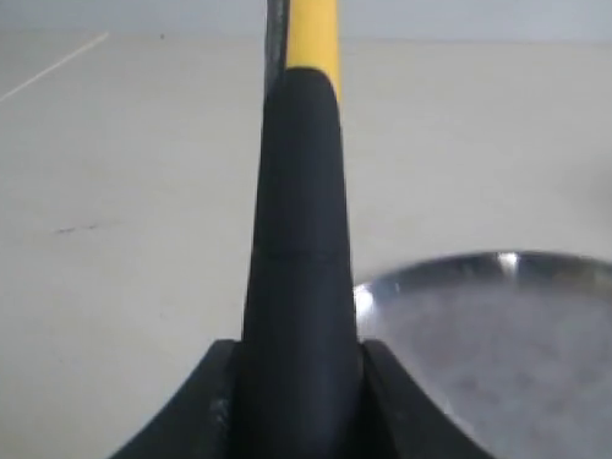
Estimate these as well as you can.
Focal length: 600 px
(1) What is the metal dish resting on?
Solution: A pale, flat surface
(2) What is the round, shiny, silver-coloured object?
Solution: It looks like a metal plate or shallow dish.
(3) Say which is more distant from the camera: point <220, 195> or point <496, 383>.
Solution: point <220, 195>
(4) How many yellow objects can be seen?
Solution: One
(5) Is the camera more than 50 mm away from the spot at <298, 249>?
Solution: Yes
